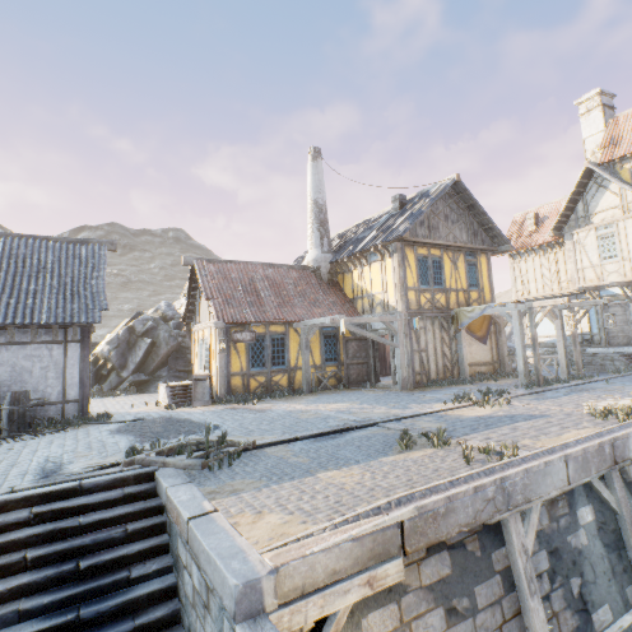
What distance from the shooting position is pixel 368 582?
4.08 meters

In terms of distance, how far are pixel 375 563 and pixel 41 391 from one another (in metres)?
12.0

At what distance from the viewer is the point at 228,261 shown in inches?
712

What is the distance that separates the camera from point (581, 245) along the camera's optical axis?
19762 mm

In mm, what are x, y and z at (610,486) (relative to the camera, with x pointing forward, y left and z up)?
(6684, -4900, -2804)

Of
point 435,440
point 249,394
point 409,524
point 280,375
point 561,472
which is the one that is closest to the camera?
point 409,524

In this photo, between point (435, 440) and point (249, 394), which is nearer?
point (435, 440)

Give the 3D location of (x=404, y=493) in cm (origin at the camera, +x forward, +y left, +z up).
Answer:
(497, -107, -211)

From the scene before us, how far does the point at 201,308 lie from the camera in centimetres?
1788

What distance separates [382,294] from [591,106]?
1672 centimetres

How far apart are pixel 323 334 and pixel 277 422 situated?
24.2ft

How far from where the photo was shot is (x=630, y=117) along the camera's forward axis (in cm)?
1915

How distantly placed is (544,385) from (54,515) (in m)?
14.1

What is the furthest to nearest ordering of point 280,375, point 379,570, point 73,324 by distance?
1. point 280,375
2. point 73,324
3. point 379,570

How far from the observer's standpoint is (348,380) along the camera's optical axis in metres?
17.8

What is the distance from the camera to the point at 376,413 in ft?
36.3

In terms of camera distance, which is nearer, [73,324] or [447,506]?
[447,506]

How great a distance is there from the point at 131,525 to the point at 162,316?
19548 mm

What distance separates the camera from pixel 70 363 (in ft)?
42.8

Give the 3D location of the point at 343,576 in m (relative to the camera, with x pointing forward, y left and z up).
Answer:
(4.06, -0.28, -2.47)

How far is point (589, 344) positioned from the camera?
70.1 feet

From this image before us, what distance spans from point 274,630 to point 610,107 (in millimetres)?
27650

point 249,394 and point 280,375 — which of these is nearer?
point 249,394
